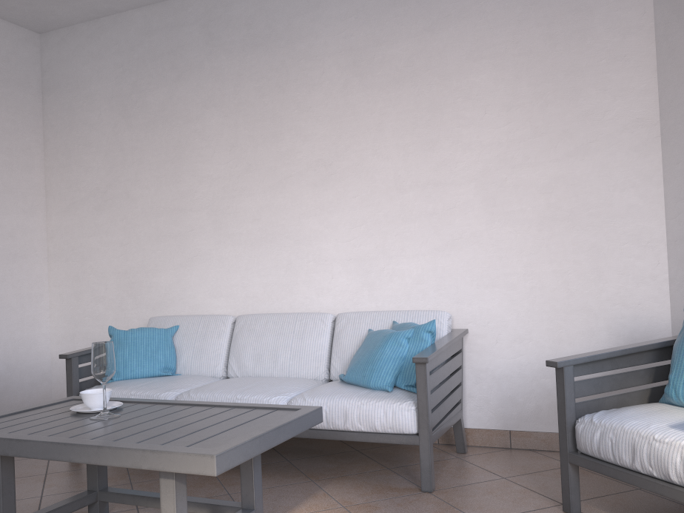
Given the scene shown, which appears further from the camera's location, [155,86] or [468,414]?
[155,86]

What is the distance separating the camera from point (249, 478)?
2.43 m

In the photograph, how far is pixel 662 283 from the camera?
3.25 m

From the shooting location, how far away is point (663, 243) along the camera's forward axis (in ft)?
10.7

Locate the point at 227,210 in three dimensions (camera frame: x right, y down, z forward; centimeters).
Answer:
(-74, -30, 426)

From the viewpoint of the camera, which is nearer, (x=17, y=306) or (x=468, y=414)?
(x=468, y=414)

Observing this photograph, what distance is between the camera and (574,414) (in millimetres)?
2562

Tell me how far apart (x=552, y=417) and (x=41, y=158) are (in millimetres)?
3981

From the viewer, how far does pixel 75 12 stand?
4.60 m

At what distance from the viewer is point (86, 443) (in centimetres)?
204

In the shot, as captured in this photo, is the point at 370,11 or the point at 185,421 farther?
the point at 370,11

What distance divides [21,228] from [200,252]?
142cm

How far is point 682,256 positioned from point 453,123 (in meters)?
1.35

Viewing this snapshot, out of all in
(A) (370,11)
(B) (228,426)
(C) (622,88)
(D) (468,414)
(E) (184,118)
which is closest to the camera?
(B) (228,426)

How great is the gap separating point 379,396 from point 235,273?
1568 mm

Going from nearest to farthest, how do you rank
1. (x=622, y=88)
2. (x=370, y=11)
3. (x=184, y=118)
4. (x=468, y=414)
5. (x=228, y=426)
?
(x=228, y=426), (x=622, y=88), (x=468, y=414), (x=370, y=11), (x=184, y=118)

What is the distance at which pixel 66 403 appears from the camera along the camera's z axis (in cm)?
281

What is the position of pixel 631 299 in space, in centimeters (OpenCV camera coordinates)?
(145, 22, 331)

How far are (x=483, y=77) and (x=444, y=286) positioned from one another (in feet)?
3.84

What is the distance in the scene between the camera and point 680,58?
10.3 feet

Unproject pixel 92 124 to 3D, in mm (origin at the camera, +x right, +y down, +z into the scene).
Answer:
(-1805, -951, 4731)

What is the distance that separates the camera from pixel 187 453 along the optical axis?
6.13 ft

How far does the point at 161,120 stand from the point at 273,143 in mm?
909
